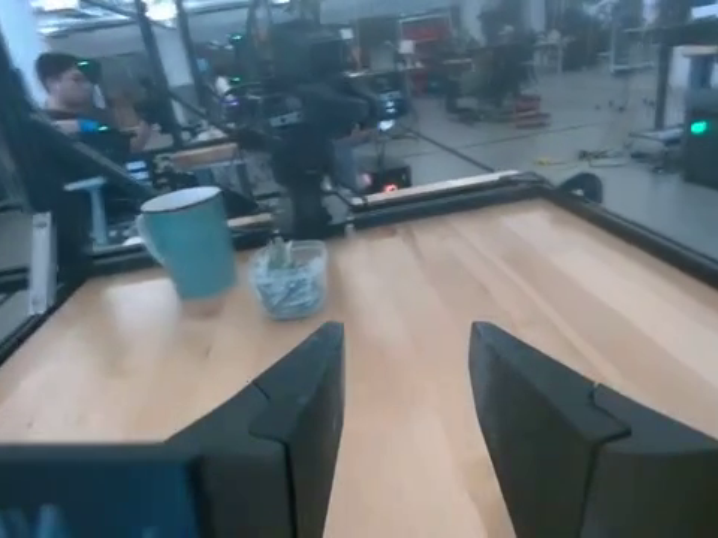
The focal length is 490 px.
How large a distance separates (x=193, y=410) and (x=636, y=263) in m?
0.469

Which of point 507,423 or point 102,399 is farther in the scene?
point 102,399

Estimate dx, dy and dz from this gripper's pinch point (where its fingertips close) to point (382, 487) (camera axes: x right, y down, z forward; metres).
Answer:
(0.002, 0.116, 0.188)

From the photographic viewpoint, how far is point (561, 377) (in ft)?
0.248

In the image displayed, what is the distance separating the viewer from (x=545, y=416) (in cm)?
7.1

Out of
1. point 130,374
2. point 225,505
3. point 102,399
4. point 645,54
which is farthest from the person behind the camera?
point 645,54

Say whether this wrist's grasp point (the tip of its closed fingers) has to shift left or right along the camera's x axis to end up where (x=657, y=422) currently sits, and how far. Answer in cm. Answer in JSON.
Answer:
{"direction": "right", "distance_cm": 2.6}

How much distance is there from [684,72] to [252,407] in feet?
15.202

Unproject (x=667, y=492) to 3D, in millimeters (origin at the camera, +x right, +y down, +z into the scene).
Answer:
(30, 22, 47)

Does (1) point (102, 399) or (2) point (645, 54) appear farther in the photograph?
(2) point (645, 54)

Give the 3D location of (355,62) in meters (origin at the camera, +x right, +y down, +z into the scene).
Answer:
(-0.005, -0.252, 0.587)

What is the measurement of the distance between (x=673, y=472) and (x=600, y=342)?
0.395 m

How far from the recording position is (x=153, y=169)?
2.269 m

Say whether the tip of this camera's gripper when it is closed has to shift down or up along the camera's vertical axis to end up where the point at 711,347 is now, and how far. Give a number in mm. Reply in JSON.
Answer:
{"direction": "down", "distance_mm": 43}

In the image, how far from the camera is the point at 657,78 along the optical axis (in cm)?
391.8

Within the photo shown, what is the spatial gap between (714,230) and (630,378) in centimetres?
293.1

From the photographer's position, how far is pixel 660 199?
3.215 m

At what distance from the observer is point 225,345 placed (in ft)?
1.606

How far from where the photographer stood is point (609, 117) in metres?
4.260

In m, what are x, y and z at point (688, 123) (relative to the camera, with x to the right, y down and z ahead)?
(2.318, -1.026, 3.342)

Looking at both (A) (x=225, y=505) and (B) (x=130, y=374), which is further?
(B) (x=130, y=374)

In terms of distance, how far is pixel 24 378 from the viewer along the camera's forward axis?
491 millimetres

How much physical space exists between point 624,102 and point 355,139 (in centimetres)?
452.8

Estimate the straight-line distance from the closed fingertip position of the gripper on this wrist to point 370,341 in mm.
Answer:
351

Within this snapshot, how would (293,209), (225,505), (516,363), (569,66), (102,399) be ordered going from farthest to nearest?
1. (569,66)
2. (293,209)
3. (102,399)
4. (516,363)
5. (225,505)

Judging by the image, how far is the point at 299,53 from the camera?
56.3 cm

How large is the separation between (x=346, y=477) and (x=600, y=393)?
0.269 m
